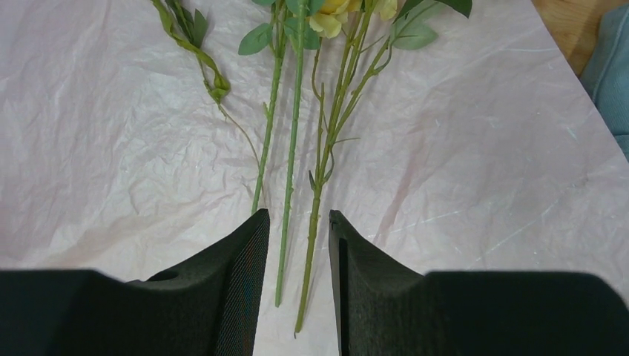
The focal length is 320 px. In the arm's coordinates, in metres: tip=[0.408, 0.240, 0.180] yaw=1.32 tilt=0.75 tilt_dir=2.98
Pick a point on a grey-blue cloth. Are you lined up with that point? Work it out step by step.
Grey-blue cloth: pixel (610, 88)
Going straight down, the gripper lands at: (319, 178)
Gap right in the image ≈ 0.221 m
Gap up in the image ≈ 0.073 m
Image right, in the arm's axes = (cos(yaw), sin(yaw)) = (cos(1.32), sin(1.32)) = (0.248, 0.969)
Image up, in the arm's axes = (-sin(yaw), cos(yaw)) = (-0.969, 0.248)
Move = gap right · image right + gap up · image up = 0.221 · (0.248, 0.969) + 0.073 · (-0.969, 0.248) = (-0.016, 0.232) m
New position = tip + move = (0.408, 0.240) + (-0.016, 0.232) = (0.392, 0.472) m
Distance to move = √((-0.016)² + 0.232²) = 0.233 m
Lined up (within 0.02 m)? 0.233 ≥ 0.02, so no
